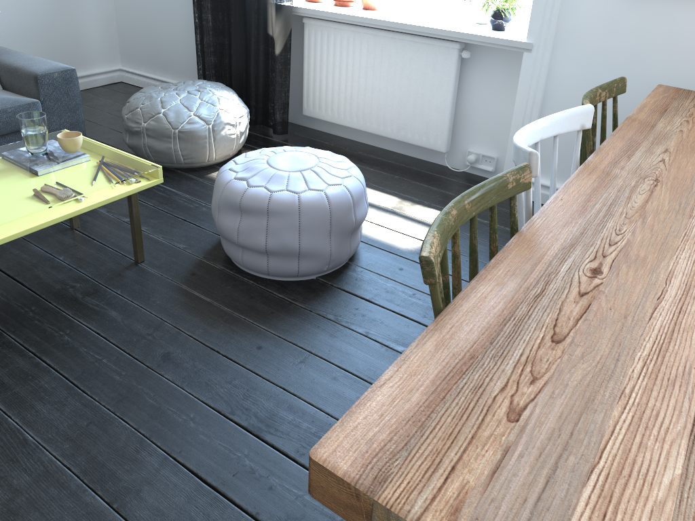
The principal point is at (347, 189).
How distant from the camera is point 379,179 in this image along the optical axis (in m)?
3.15

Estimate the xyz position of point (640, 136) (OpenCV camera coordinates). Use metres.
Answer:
(0.85, -0.15, 1.73)

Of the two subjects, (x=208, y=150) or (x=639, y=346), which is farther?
(x=208, y=150)

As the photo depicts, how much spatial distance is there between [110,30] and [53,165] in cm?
739

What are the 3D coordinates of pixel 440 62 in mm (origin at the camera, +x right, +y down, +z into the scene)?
(479, -654, 3088)

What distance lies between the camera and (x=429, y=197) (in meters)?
2.98

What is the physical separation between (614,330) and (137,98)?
2810 mm

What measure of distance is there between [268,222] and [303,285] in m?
0.29

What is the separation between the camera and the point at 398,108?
10.9 ft

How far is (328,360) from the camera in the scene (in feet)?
6.09

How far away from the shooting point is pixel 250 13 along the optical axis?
11.4 feet

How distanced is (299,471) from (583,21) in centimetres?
216

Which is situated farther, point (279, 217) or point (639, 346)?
point (279, 217)

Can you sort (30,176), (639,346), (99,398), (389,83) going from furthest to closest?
(30,176) → (389,83) → (99,398) → (639,346)

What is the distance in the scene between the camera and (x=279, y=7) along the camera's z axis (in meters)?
3.33

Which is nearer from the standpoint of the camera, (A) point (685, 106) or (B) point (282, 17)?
(A) point (685, 106)

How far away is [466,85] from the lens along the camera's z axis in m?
3.14

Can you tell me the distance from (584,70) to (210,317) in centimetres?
192

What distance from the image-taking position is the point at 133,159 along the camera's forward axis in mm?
11166

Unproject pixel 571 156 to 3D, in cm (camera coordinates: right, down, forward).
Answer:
(106, -16, 283)

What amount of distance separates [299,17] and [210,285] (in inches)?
78.9

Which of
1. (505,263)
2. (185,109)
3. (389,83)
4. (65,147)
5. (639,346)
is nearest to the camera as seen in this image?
(639,346)

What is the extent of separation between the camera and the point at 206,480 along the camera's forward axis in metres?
1.45
